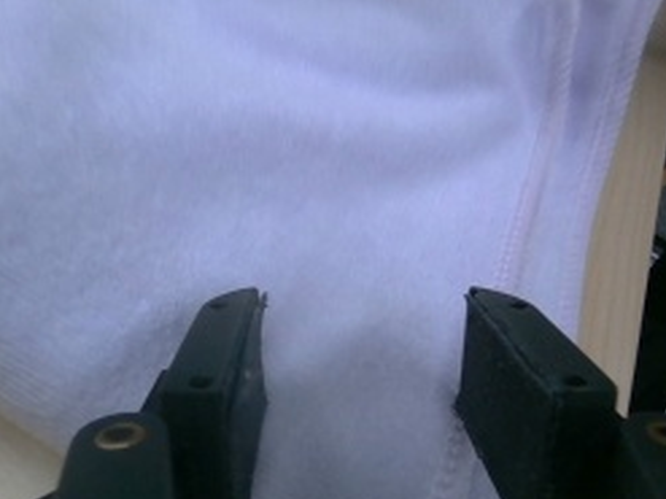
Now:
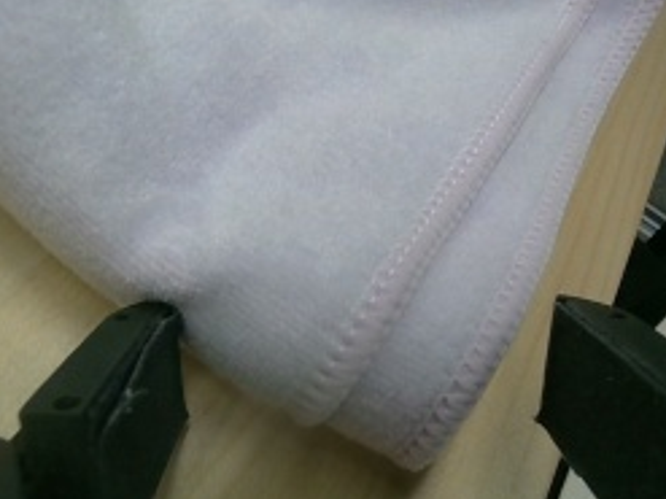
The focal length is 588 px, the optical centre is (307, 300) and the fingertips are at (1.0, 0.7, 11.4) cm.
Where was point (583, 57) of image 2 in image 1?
[561, 189]
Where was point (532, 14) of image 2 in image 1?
[510, 154]
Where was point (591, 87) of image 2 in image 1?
[574, 218]
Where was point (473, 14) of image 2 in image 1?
[459, 169]
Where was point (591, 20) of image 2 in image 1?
[563, 149]
